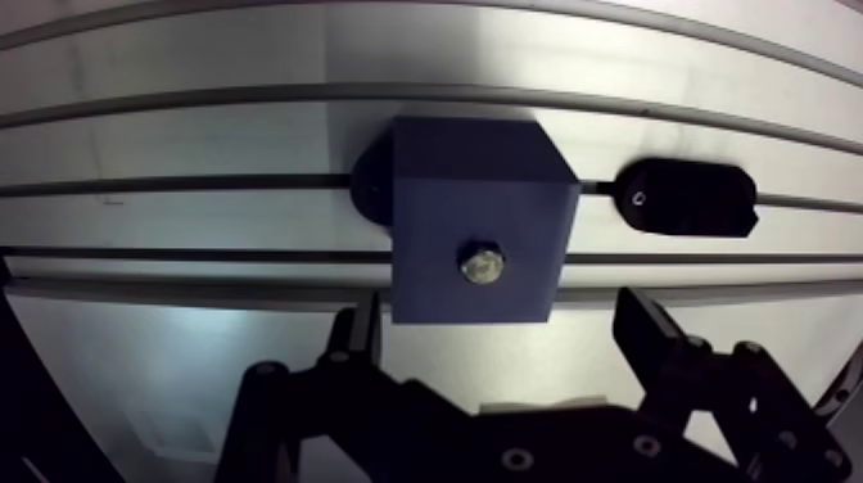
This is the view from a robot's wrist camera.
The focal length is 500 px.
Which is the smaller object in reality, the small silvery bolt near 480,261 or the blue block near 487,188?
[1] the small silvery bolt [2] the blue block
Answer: [1]
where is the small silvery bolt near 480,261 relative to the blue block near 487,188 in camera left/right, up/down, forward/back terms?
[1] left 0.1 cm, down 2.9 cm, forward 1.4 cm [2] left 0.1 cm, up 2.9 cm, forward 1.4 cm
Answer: [1]
